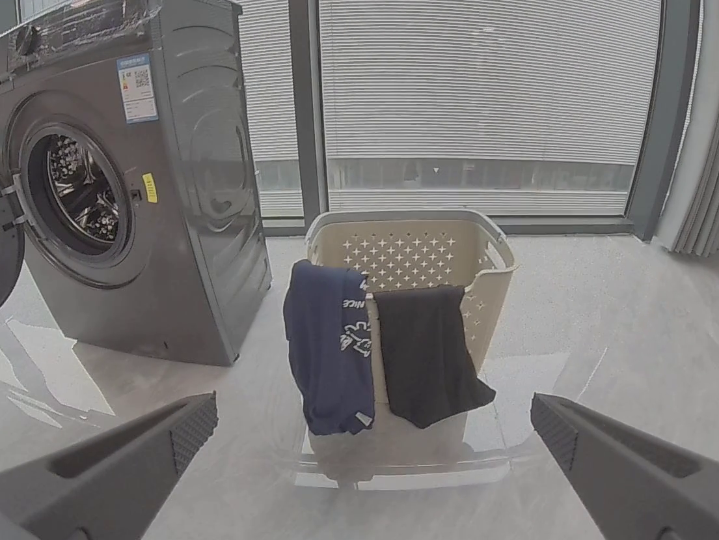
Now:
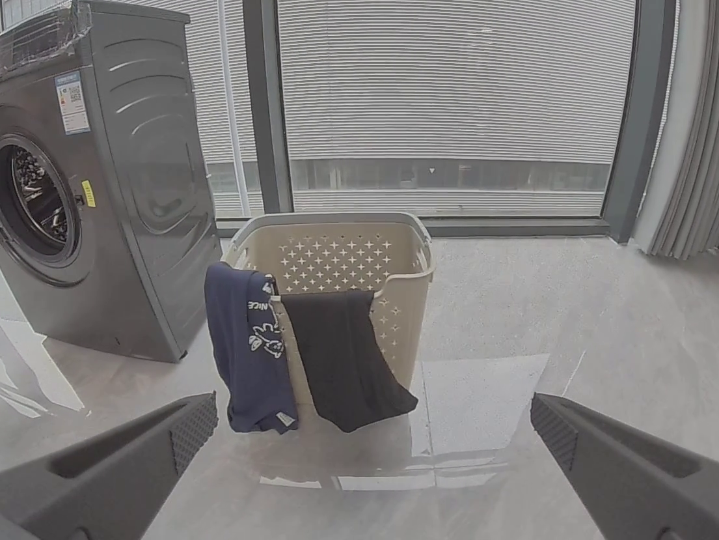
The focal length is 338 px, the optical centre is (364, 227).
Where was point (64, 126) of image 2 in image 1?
[126, 114]
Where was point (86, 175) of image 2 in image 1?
[148, 168]
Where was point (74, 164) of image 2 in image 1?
[130, 156]
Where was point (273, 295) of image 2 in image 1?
[368, 292]
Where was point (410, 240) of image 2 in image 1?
[476, 237]
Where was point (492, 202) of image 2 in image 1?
[523, 201]
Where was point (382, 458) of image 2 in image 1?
[457, 452]
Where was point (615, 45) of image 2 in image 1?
[641, 50]
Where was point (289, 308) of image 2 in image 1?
[380, 305]
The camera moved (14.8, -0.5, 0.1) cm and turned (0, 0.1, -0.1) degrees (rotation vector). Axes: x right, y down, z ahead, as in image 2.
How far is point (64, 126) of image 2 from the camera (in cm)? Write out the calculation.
In image 1: (126, 114)
Lens distortion: too large to triangulate
Estimated depth ≈ 48.4 cm
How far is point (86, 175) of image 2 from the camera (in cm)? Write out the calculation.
In image 1: (148, 168)
Lens distortion: too large to triangulate
Estimated depth ≈ 52.9 cm
